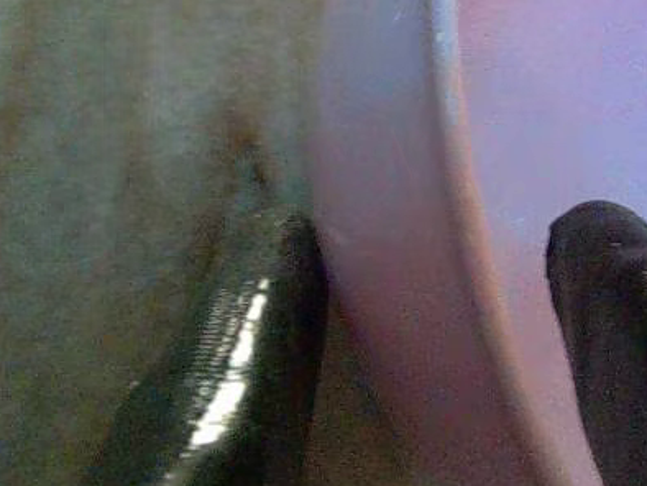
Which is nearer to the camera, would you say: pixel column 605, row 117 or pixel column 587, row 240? pixel column 587, row 240
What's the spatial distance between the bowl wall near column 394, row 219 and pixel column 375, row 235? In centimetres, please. around 0.5cm
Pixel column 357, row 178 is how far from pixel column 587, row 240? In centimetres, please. around 3.2cm
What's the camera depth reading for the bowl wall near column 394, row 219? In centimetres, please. around 7.5cm
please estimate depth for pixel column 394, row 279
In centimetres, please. around 7.7cm
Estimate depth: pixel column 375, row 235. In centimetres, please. around 7.9cm
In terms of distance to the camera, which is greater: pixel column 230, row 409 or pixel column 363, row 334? pixel column 363, row 334
